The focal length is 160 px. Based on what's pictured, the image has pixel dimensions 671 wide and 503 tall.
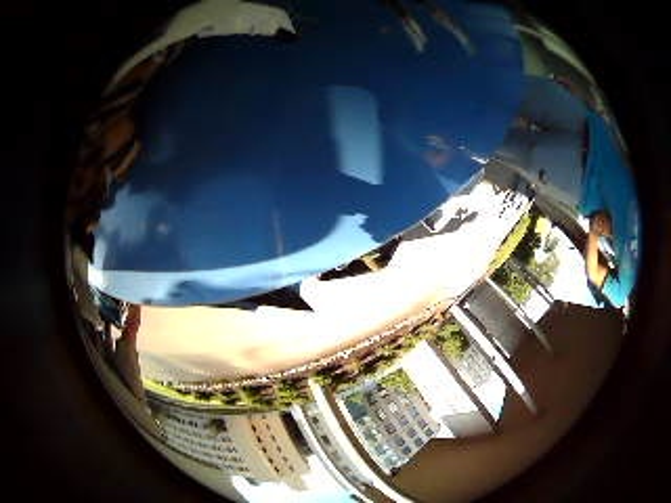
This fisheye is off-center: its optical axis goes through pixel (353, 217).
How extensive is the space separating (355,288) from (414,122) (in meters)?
1.950

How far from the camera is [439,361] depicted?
451.9 cm

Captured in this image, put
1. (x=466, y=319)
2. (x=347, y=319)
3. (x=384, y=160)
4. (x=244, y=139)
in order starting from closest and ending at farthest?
1. (x=244, y=139)
2. (x=384, y=160)
3. (x=347, y=319)
4. (x=466, y=319)

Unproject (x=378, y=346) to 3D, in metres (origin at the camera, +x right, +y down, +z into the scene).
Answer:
(1.021, 3.865, 4.652)

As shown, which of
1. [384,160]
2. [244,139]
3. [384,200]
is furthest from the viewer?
[384,200]

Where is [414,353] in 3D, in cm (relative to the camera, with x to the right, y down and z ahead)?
(254.2, 462.4, 491.9)

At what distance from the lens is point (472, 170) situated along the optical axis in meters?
0.180

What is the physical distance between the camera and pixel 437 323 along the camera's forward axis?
599.4cm

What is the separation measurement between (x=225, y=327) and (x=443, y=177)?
7.479ft

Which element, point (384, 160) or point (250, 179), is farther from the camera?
point (384, 160)

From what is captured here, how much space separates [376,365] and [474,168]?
21.851 feet

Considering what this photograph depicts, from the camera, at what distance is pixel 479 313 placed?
5.803 metres

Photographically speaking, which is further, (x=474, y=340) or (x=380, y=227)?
(x=474, y=340)

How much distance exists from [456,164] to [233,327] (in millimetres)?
2281

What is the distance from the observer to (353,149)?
0.101 metres

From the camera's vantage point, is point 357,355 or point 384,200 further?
point 357,355

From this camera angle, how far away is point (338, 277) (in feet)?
3.043

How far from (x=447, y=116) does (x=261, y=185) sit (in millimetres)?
172

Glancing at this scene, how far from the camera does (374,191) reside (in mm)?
130

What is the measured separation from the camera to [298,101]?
0.228ft

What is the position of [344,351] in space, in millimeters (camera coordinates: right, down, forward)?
(-105, 3224, 3738)

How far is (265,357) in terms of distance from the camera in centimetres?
214.6

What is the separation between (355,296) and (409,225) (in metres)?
2.037
